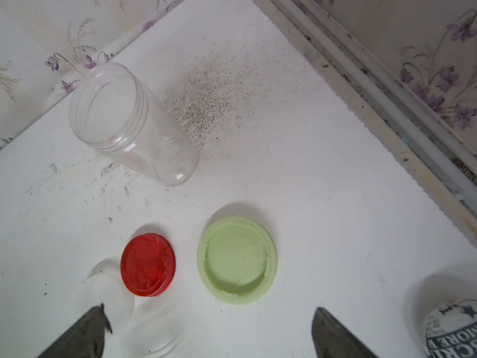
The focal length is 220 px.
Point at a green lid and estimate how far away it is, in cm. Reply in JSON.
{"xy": [236, 255], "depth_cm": 22.5}
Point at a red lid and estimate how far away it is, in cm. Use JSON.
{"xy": [147, 264], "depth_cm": 24.2}
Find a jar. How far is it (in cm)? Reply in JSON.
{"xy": [121, 120], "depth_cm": 16.1}
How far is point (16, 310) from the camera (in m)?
0.294
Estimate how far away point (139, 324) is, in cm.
24.5
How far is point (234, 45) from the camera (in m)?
0.286
